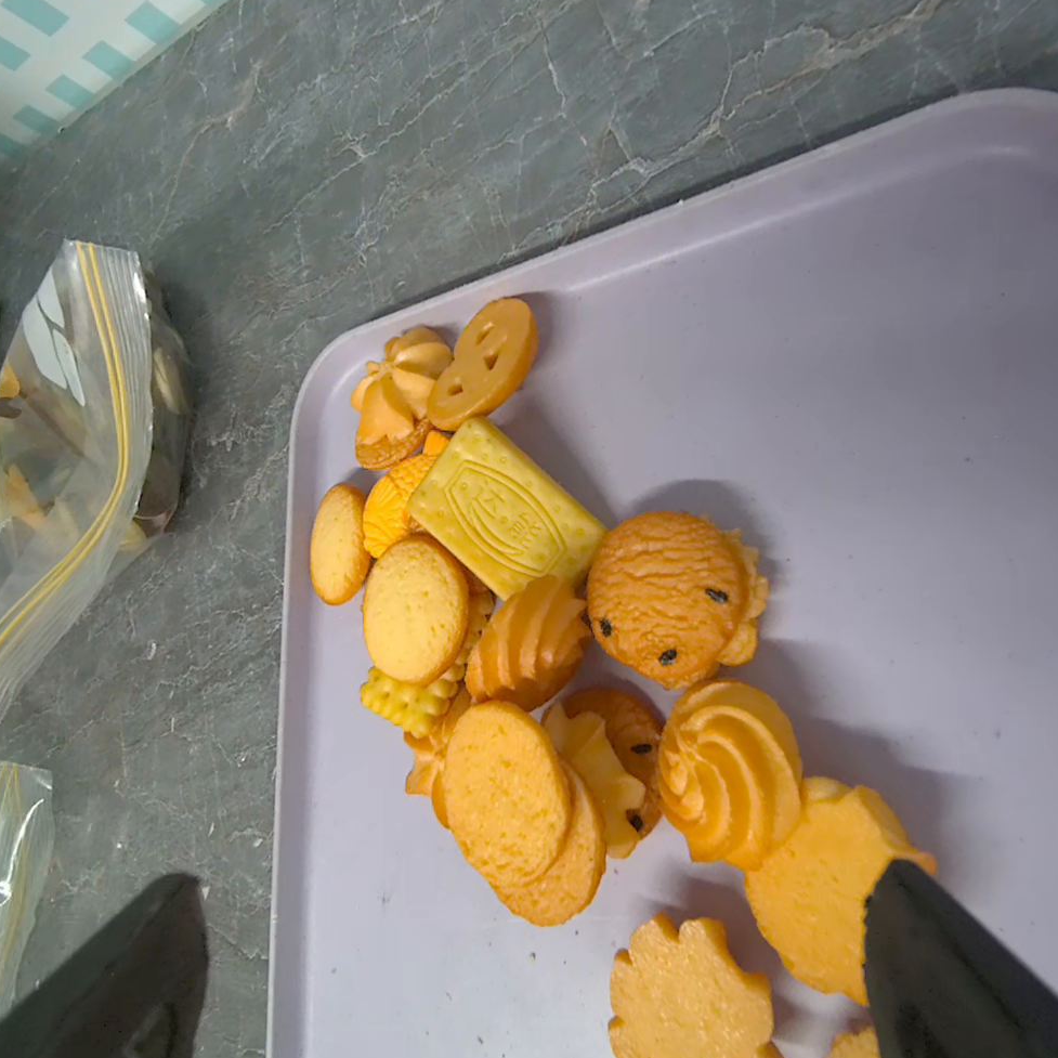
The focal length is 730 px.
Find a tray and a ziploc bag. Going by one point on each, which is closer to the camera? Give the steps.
Tray: at (862, 358), depth ≈ 18.4 cm
Ziploc bag: at (82, 453), depth ≈ 31.3 cm
Comparison: 18.4 < 31.3
Closer: tray
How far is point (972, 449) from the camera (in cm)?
16.7
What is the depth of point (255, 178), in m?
0.37
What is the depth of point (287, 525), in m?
0.32
